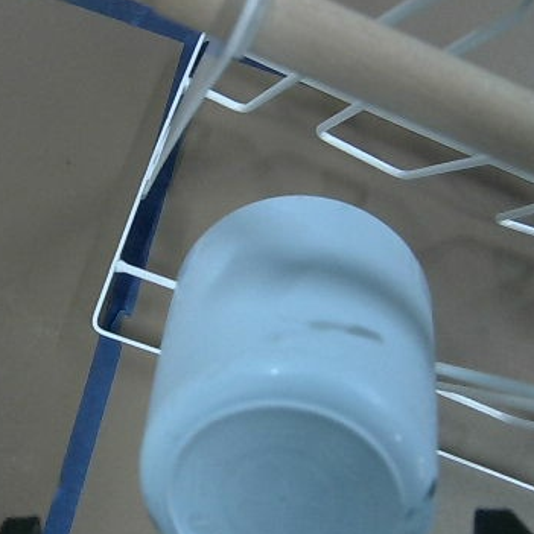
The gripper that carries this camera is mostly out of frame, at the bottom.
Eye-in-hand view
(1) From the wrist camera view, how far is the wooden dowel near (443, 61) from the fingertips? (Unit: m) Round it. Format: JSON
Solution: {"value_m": 0.11}
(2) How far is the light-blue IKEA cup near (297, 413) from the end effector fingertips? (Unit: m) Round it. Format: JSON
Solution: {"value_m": 0.05}
